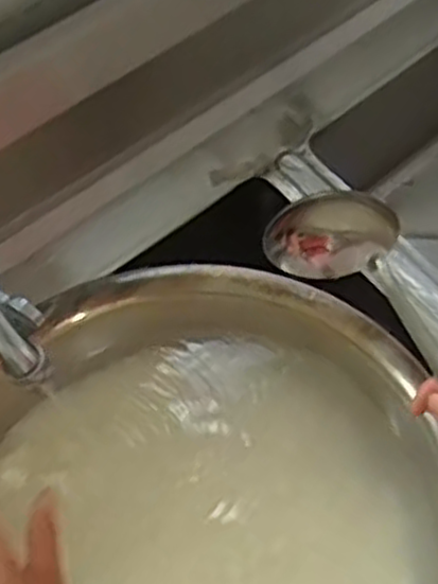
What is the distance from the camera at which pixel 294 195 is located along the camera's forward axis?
65.7cm

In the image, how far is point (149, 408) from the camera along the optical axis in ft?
2.07

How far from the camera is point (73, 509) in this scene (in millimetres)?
608

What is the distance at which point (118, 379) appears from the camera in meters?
0.65

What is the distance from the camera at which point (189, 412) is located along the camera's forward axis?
0.62m

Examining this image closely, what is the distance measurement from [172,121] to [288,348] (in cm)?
24.8

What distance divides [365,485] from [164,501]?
15.0 centimetres

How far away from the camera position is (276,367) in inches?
25.15

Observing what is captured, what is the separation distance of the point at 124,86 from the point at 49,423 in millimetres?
299

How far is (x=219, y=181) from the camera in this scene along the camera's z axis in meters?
0.67

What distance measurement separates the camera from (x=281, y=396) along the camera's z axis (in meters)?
0.62

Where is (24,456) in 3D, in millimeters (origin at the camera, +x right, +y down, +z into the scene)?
(-144, 123, 624)

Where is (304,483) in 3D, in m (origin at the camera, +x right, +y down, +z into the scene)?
(0.066, 0.143, 0.598)

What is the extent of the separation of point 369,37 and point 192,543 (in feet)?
1.61

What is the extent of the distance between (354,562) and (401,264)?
226 millimetres

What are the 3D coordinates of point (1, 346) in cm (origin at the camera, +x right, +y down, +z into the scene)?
(-10.9, 2.7, 41.8)

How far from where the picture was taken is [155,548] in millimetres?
596

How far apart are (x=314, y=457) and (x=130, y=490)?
5.49 inches
